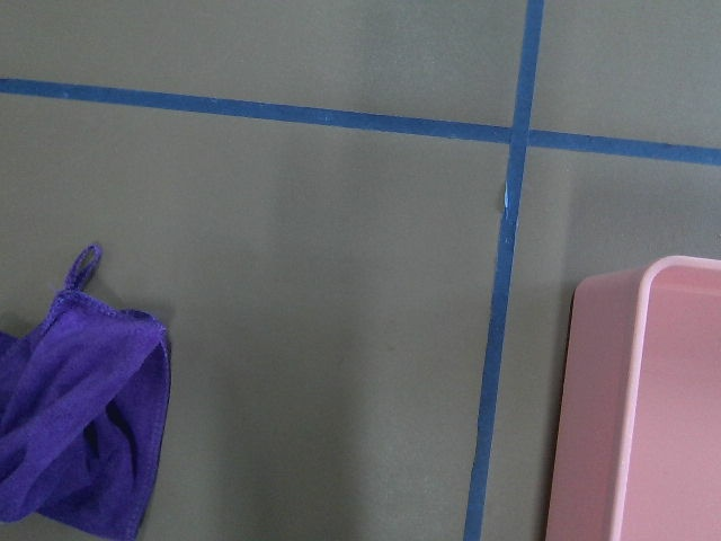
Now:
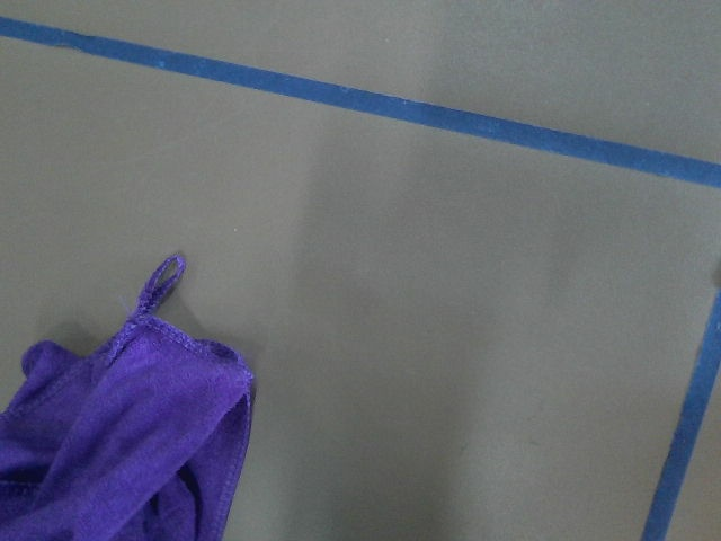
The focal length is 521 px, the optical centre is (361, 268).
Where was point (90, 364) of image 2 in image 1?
[28, 341]
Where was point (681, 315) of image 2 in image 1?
[479, 235]
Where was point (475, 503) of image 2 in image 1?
[354, 403]
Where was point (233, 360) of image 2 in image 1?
[149, 319]
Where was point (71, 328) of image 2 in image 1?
[9, 319]
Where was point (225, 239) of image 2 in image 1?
[133, 226]
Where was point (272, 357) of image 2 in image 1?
[181, 316]
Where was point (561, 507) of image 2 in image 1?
[418, 395]
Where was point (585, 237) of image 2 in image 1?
[404, 188]
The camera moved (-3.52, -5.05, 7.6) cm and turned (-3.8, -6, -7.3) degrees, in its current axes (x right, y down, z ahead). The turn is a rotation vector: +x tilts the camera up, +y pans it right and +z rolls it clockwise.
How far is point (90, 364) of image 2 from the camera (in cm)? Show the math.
Same point in image 1: (28, 341)
Lens distortion: small
With the camera's turn undone = (28, 341) rotated by (3.8, 6, 7.3) degrees = (97, 266)
Disparity in y = 266 - 364 = -98 px
Pixels from centre = 266 - 268 = -2 px
Depth = (focal length · move down - pixels from centre · move ahead) / disparity = (521 · (-5.05) - (-2) · 7.6) / (-98) = (-2631.05 - (-15.2)) / (-98) = -2615.85 / (-98) = 26.7 cm
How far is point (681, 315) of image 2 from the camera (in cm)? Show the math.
Same point in image 1: (479, 235)
Lens distortion: small
With the camera's turn undone = (479, 235) rotated by (3.8, 6, 7.3) degrees = (544, 218)
Disparity in x = 544 - 681 = -137 px
Pixels from centre = 544 - 361 = 183 px
Depth = (focal length · move right - pixels from centre · move ahead) / disparity = (521 · (-3.52) - 183 · 7.6) / (-137) = (-1833.92 - 1390.8) / (-137) = -3224.72 / (-137) = 23.5 cm
